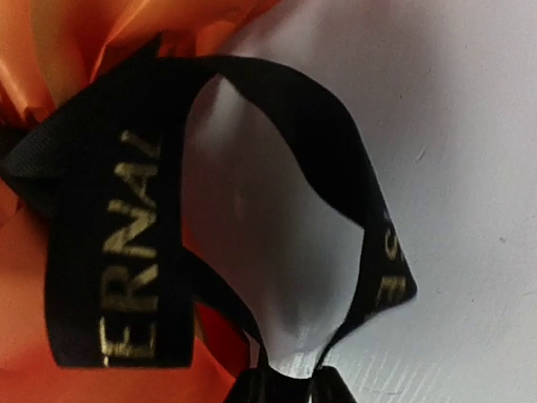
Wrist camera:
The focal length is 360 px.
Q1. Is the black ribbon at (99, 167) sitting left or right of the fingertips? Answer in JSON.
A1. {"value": "left"}

